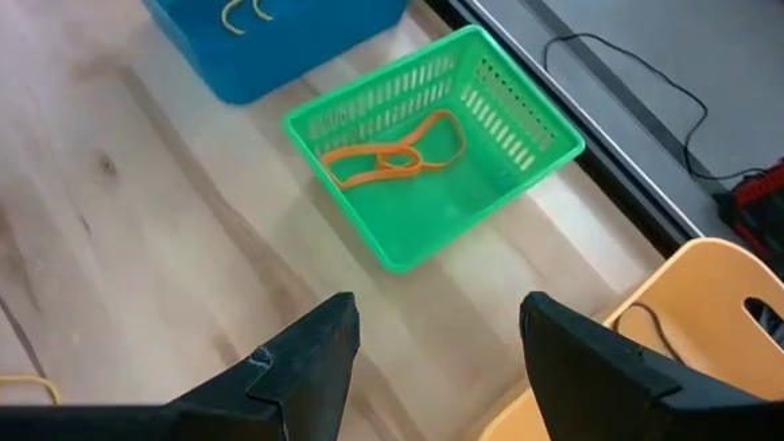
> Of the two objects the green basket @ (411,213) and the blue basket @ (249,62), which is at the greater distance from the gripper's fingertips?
blue basket
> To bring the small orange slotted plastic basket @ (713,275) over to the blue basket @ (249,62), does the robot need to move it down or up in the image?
up
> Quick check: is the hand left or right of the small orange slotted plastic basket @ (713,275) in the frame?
left
